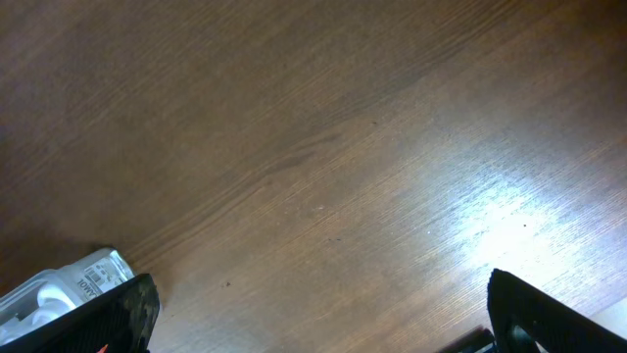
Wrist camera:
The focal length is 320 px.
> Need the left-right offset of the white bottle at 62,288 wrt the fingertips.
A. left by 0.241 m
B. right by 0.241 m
A.
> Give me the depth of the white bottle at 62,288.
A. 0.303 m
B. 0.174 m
A.
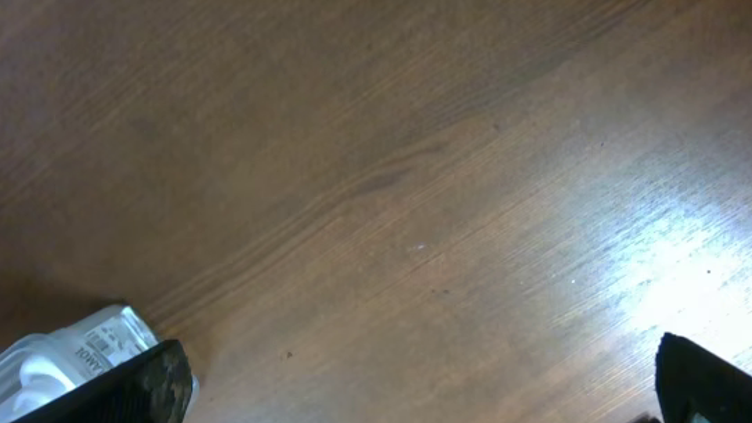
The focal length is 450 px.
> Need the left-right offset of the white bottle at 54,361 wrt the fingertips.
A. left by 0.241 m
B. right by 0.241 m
A.
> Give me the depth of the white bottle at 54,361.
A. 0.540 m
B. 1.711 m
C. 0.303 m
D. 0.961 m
C.
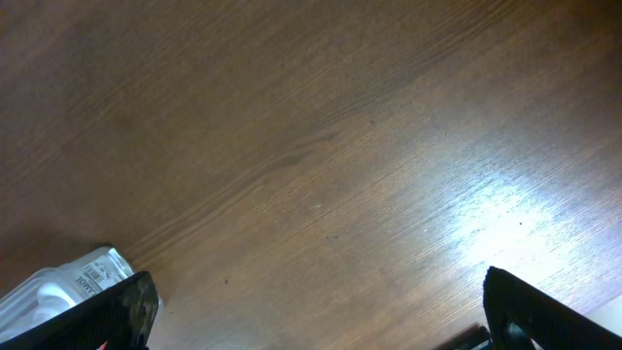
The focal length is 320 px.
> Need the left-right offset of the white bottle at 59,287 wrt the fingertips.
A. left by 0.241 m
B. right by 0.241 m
A.
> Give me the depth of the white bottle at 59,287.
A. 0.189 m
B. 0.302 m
B.
